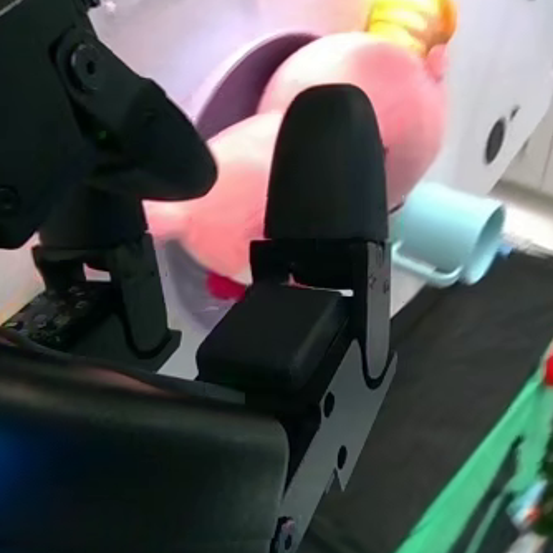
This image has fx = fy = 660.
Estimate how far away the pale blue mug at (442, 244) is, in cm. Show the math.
Real size ≈ 8.5 cm
Edges: (431, 283), (458, 191)
Size in the image = √((458 − 431)² + (283 − 191)²) = 96 px
Distance from the camera = focal length × real size / size in the image = 660 × 8.5 / 96 = 58.4 cm
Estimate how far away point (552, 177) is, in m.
2.135
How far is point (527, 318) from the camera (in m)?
1.110
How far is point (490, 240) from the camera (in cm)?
59.5
